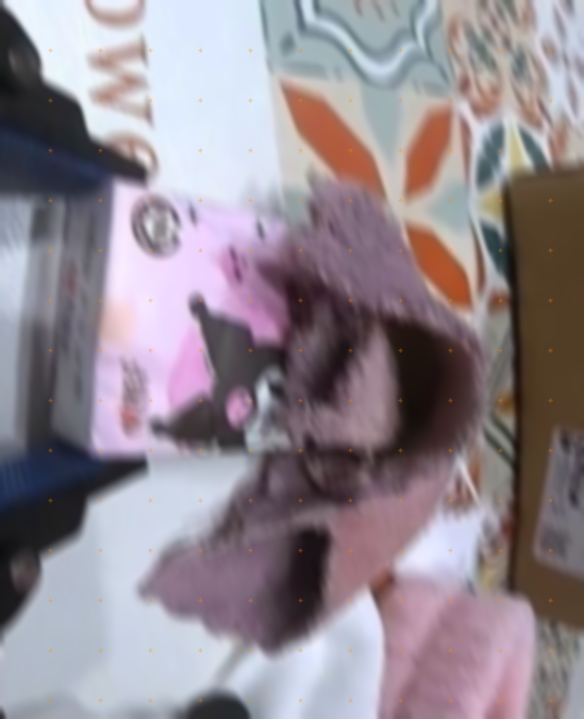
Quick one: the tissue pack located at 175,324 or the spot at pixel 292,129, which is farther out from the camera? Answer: spot at pixel 292,129
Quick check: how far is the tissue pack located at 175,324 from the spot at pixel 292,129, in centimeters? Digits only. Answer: 8.3
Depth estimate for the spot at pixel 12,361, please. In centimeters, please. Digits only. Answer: 11.3
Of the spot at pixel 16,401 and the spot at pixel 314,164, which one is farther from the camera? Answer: spot at pixel 314,164
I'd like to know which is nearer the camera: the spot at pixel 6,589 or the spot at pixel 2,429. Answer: spot at pixel 6,589
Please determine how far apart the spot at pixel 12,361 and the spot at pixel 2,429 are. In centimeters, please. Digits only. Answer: 1.5
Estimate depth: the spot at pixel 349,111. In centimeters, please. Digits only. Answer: 17.1
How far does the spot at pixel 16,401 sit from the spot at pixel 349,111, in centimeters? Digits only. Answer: 13.2
